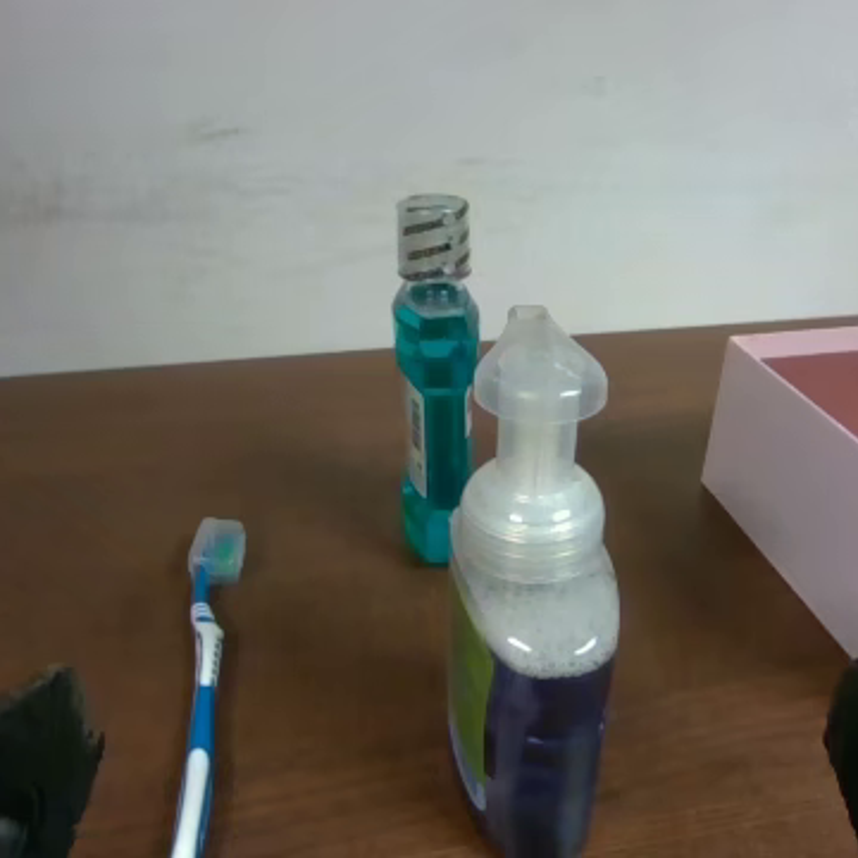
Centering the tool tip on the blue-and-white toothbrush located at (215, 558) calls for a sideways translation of 12.2 centimetres left.
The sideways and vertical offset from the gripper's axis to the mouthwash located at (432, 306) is 1.6 centimetres left and 2.8 centimetres down.
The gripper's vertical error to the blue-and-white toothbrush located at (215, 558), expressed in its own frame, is 14.9 centimetres down.
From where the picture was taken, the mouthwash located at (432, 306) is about 33.7 centimetres away.
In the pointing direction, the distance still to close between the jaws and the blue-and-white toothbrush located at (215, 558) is 23.8 centimetres.
